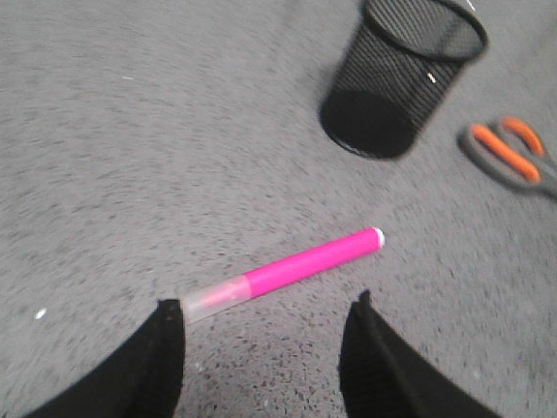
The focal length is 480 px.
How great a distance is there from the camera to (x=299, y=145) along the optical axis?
35.4cm

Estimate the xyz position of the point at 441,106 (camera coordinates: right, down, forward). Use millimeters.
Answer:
(142, -89, 420)

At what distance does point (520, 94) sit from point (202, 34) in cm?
30.1

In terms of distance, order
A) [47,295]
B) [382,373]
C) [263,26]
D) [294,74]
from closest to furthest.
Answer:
[382,373] → [47,295] → [294,74] → [263,26]

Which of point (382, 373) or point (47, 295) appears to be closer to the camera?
point (382, 373)

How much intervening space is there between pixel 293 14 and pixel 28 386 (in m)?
0.39

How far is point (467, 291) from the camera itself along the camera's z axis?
307mm

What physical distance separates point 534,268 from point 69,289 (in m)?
0.29

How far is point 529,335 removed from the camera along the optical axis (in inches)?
11.71

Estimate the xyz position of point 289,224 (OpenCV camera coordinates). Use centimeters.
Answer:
(0.7, 1.0, 30.8)

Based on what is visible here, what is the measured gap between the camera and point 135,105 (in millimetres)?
341

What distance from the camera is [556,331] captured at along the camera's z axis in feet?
0.99

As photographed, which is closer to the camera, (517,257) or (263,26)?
(517,257)

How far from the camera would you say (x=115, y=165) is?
1.002 feet

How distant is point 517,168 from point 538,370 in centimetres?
16.3

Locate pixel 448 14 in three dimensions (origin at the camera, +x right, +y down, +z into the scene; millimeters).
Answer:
(118, -134, 333)

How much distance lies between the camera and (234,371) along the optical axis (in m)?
0.25

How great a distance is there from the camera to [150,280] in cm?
26.5

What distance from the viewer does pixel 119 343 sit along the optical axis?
0.24 meters

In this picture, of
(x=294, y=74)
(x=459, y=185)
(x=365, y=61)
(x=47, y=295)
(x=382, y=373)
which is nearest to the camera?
(x=382, y=373)

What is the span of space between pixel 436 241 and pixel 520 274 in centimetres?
5.8

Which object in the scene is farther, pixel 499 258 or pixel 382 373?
pixel 499 258

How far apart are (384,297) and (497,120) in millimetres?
225
